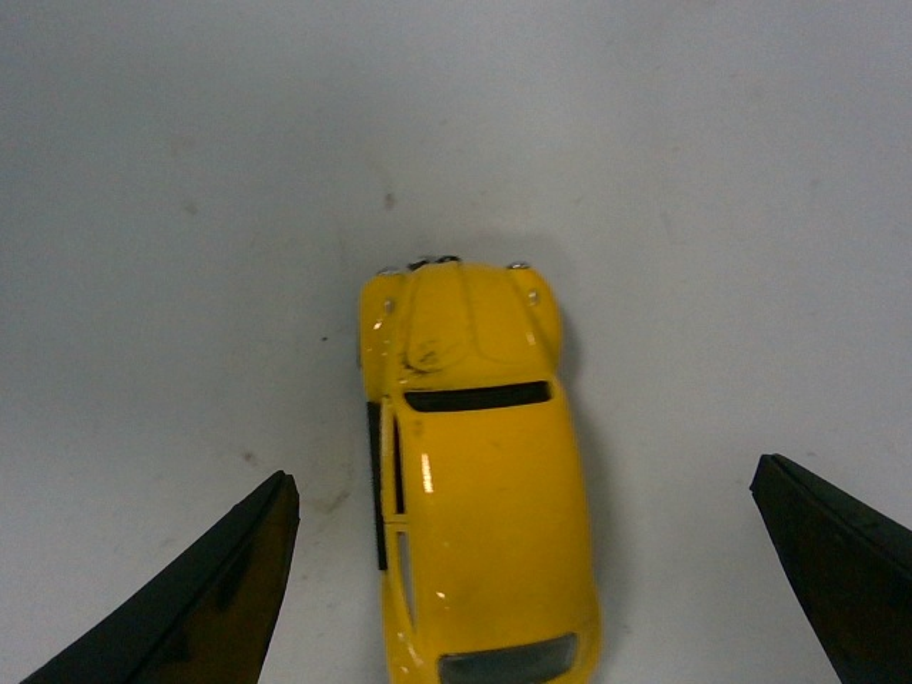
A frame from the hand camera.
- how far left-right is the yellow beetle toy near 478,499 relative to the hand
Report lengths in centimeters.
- Left 0.4cm
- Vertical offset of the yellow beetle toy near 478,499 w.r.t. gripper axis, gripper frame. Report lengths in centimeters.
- Down 0.4cm
